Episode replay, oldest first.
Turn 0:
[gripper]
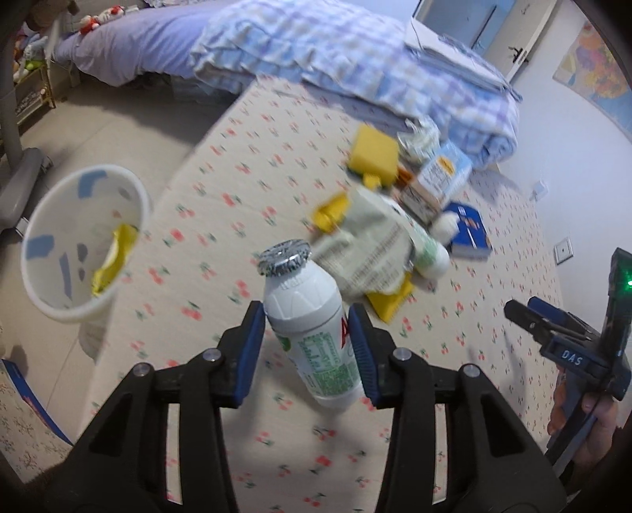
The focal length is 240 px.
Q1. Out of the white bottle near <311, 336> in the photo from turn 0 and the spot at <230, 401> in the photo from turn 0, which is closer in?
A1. The spot at <230, 401> in the photo from turn 0.

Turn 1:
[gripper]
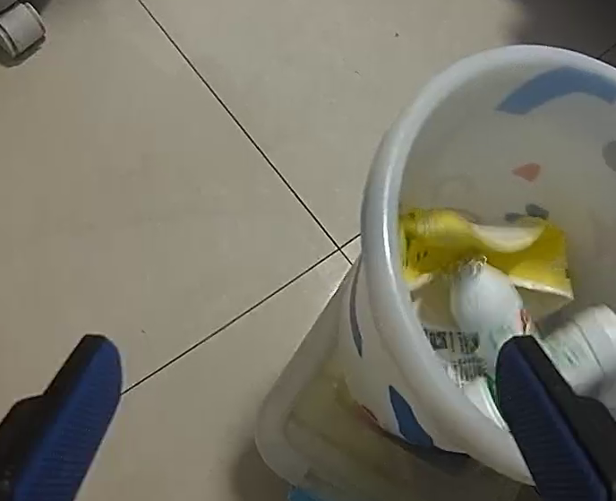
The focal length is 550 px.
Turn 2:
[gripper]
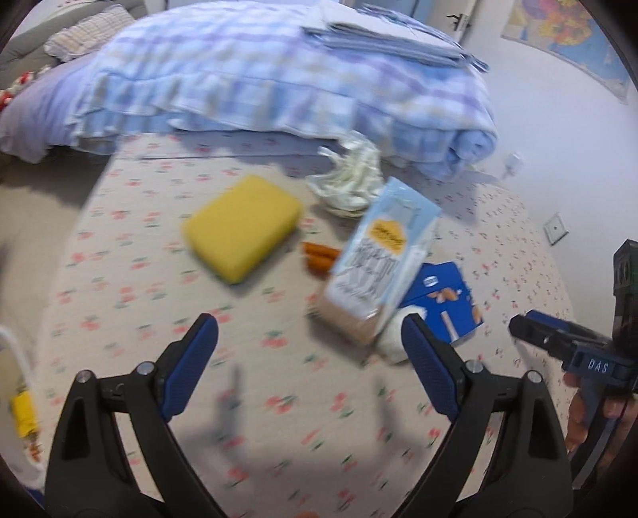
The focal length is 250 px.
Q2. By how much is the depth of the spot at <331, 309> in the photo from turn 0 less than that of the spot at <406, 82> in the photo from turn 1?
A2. 48.9 centimeters.

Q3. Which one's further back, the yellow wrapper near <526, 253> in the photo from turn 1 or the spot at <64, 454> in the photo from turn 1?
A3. The yellow wrapper near <526, 253> in the photo from turn 1.

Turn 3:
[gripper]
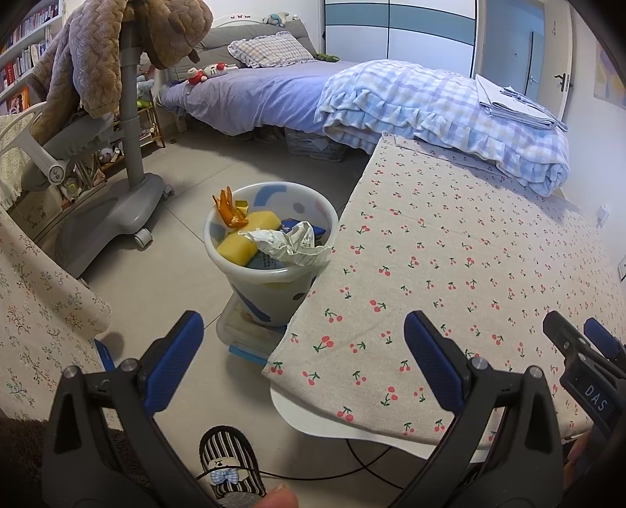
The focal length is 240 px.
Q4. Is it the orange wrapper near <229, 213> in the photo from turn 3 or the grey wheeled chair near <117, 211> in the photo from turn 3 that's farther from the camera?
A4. The grey wheeled chair.

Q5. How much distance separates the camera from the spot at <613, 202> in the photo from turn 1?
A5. About 27.4 centimeters.

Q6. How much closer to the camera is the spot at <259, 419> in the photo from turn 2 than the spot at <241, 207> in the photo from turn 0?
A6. 9.3 centimeters.

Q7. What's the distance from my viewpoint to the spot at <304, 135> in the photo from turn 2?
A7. About 23.5 centimeters.

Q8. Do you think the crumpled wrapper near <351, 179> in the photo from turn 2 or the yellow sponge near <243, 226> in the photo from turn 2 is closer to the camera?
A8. The yellow sponge.

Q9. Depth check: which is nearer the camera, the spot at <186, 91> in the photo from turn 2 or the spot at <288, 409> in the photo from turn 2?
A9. The spot at <288, 409> in the photo from turn 2.

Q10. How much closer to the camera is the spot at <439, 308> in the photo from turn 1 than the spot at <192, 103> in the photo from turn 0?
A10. 46.2 centimeters.

